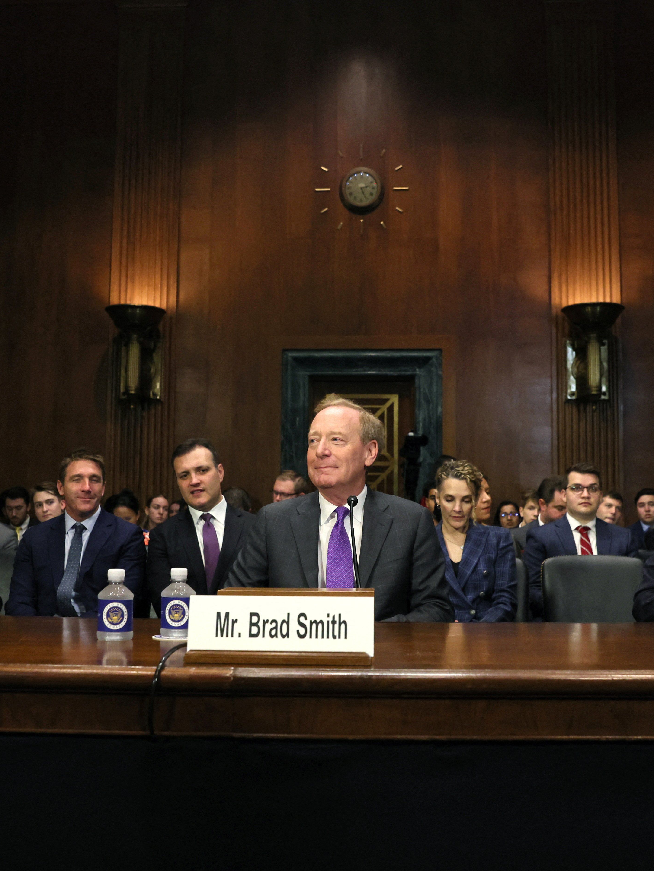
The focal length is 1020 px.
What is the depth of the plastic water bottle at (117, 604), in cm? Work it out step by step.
Edge pixels: (116, 568), (115, 639)
True size ~ 13.3 cm
Size in pixels = sqrt((116 - 115)**2 + (639 - 568)**2) = 71 px
Distance = focal length * true size / size in pixels = 1020 * 13.3 / 71 = 191.1 cm
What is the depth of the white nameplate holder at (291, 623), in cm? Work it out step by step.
Edge pixels: (188, 627), (375, 627)
True size ~ 28.7 cm
Size in pixels = 375 - 188 = 187 px
Distance = focal length * true size / size in pixels = 1020 * 28.7 / 187 = 156.5 cm
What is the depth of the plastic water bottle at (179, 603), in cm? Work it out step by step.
Edge pixels: (179, 567), (172, 639)
True size ~ 13.7 cm
Size in pixels = sqrt((179 - 172)**2 + (639 - 567)**2) = 72 px
Distance = focal length * true size / size in pixels = 1020 * 13.7 / 72 = 194.1 cm
